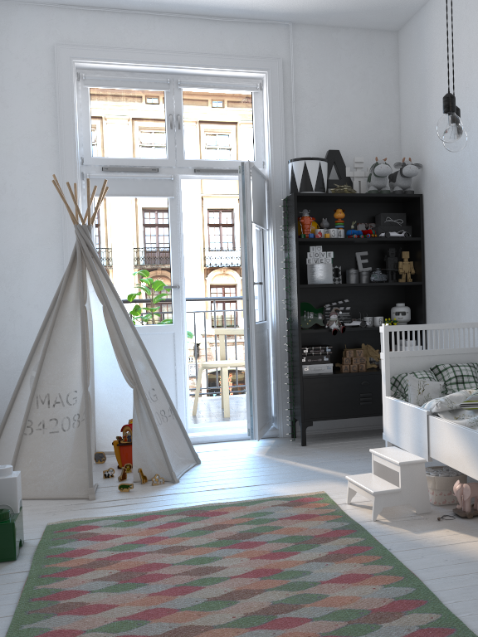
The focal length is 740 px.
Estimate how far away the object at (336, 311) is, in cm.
520.4
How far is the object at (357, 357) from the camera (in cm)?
522.3
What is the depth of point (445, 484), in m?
3.45
